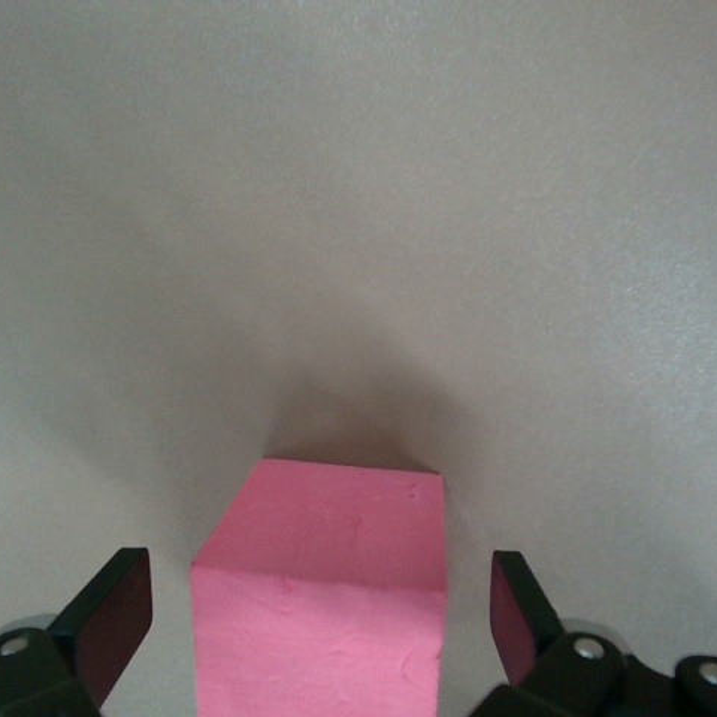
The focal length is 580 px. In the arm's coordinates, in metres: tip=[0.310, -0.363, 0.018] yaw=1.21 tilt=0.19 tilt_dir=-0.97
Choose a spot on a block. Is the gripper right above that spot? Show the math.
Block: at (323, 598)
Spot straight below the gripper: (320, 583)
Gap right in the image ≈ 0.006 m
Gap up in the image ≈ 0.017 m (as if seen from straight overhead; perspective puts the point's pixel below the landing spot)
Image right, in the arm's axes = (cos(yaw), sin(yaw)) = (cos(1.21), sin(1.21)) = (0.353, 0.936)
Image up, in the arm's axes = (-sin(yaw), cos(yaw)) = (-0.936, 0.353)
Move = gap right · image right + gap up · image up = 0.006 · (0.353, 0.936) + 0.017 · (-0.936, 0.353) = (-0.014, 0.012) m
Goal = tip + move = (0.310, -0.363) + (-0.014, 0.012) = (0.296, -0.351) m
Distance to move = √((-0.014)² + 0.012²) = 0.018 m
Lined up (within 0.02 m)? 0.018 < 0.02, so yes
